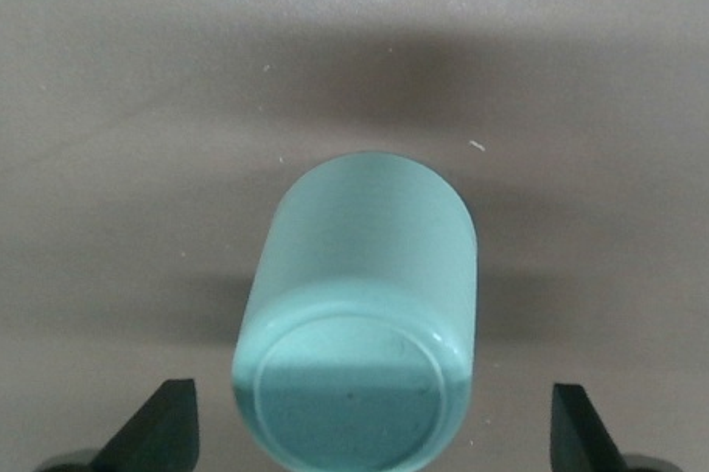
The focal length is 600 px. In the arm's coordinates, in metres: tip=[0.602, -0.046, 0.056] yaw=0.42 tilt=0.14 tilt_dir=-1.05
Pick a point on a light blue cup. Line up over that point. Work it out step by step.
Light blue cup: pixel (352, 359)
Going straight down, the gripper lands at: (381, 398)
Offset right in the picture ≈ -0.004 m
Offset up in the picture ≈ 0.027 m
Picture right, in the arm's axes = (cos(yaw), sin(yaw)) = (cos(0.42), sin(0.42)) = (0.913, 0.408)
Picture up, in the arm's axes = (-sin(yaw), cos(yaw)) = (-0.408, 0.913)
Move = offset right × picture right + offset up × picture up = -0.004 × (0.913, 0.408) + 0.027 × (-0.408, 0.913) = (-0.015, 0.023) m
Target = tip + move = (0.602, -0.046) + (-0.015, 0.023) = (0.587, -0.023) m
Length of the move = √((-0.015)² + 0.023²) = 0.027 m
Already lined up (within 0.02 m)? 0.027 ≥ 0.02, so no
